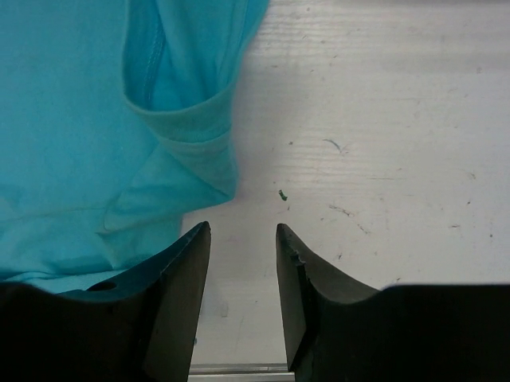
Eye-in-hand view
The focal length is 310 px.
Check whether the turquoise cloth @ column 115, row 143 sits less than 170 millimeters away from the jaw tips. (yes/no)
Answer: yes
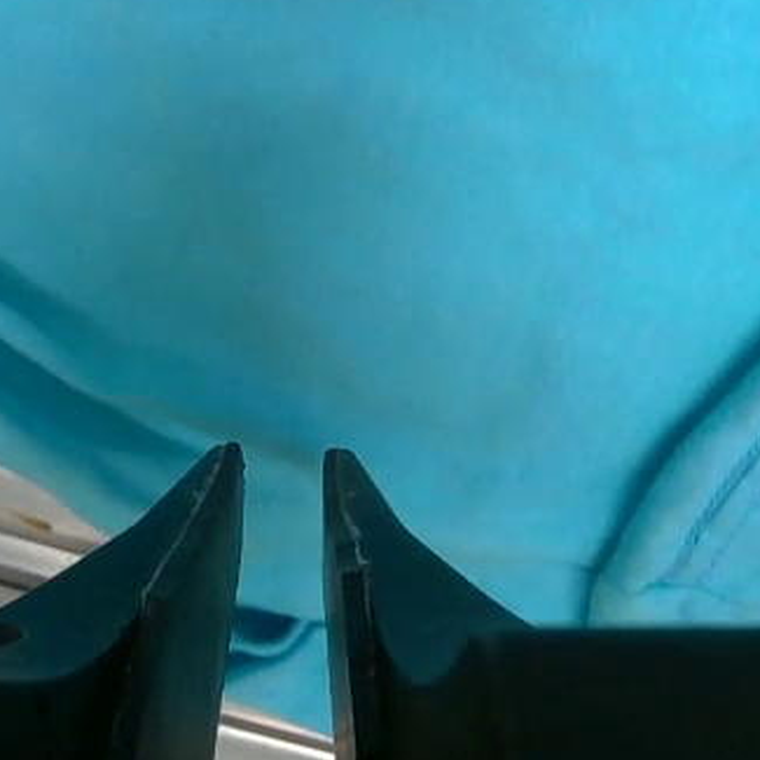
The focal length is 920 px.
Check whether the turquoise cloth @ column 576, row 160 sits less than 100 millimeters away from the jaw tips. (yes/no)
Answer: yes
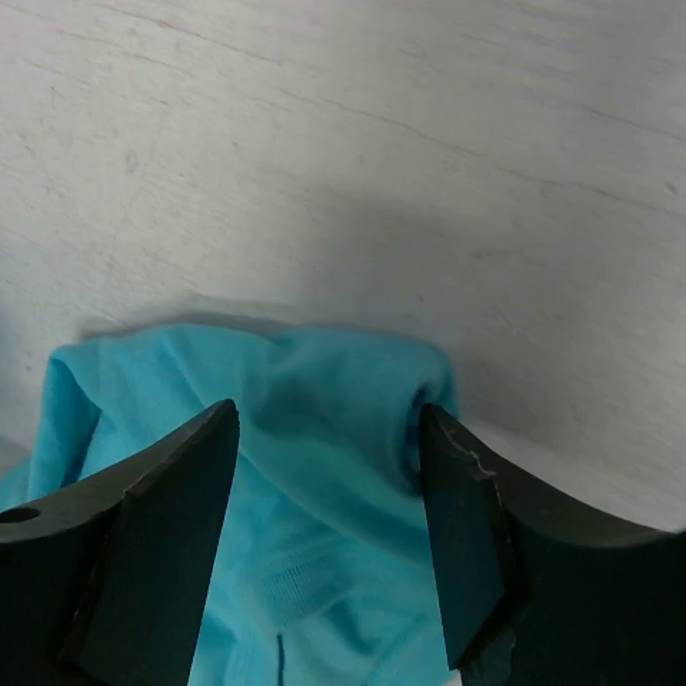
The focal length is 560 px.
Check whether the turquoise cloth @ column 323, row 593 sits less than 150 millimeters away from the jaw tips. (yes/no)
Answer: yes
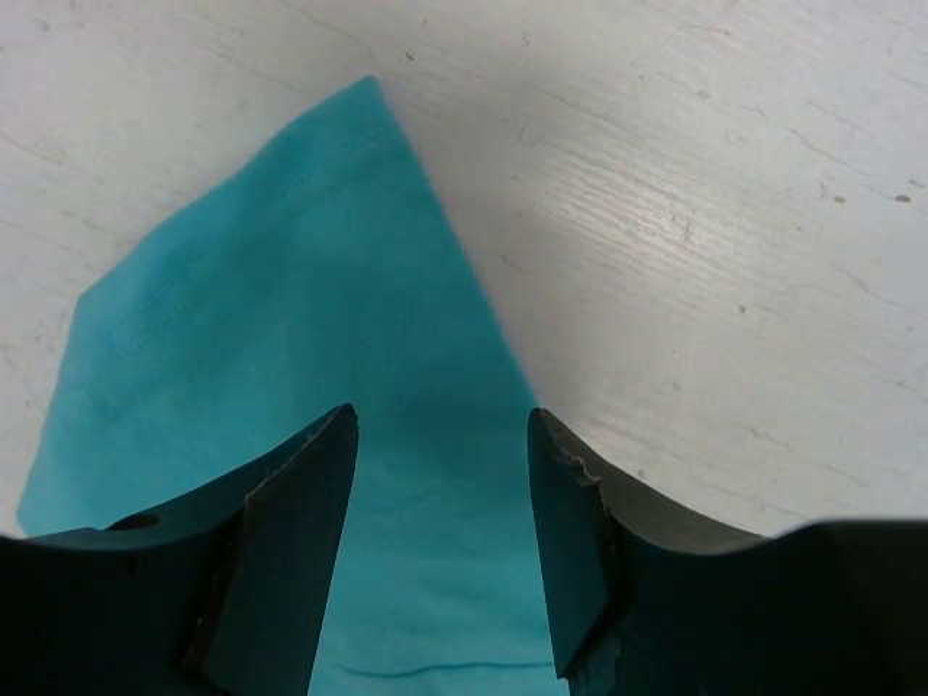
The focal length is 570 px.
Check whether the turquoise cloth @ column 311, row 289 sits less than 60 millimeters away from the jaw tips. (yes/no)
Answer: yes
